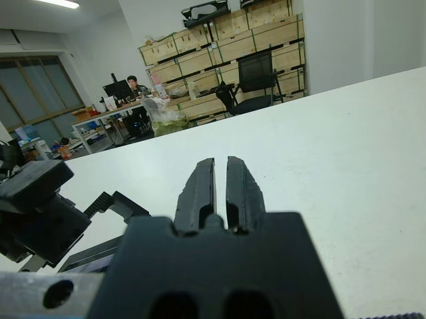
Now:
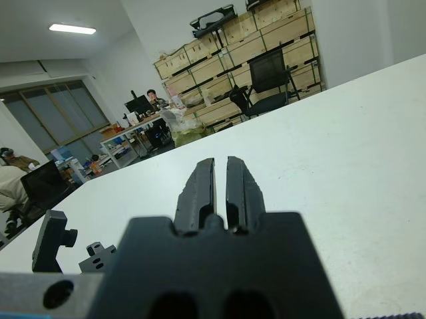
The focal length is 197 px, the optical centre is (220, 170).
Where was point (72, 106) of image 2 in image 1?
[45, 83]
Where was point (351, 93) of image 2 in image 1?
[339, 99]
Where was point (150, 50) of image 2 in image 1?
[136, 34]
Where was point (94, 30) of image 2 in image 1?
[78, 5]
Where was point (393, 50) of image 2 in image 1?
[373, 67]
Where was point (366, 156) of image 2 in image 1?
[355, 162]
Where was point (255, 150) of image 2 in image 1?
[241, 147]
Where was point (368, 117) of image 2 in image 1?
[356, 124]
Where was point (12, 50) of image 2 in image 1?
out of view
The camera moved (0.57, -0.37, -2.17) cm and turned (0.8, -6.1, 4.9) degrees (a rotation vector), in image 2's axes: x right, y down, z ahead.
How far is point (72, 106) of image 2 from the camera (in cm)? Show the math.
In image 1: (45, 83)
Lens distortion: small
Without the rotation = (45, 83) rotated by (-0.8, 6.1, -4.9) degrees = (74, 106)
Disparity in x = 74 - 72 = 2 px, too small to triangulate
Depth by eye ≈ 407.5 cm
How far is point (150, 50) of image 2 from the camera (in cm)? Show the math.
In image 1: (136, 34)
Lens distortion: small
Without the rotation = (136, 34) rotated by (-0.8, 6.1, -4.9) degrees = (150, 50)
Disparity in x = 150 - 150 = 0 px, too small to triangulate
Depth by eye ≈ 255.7 cm
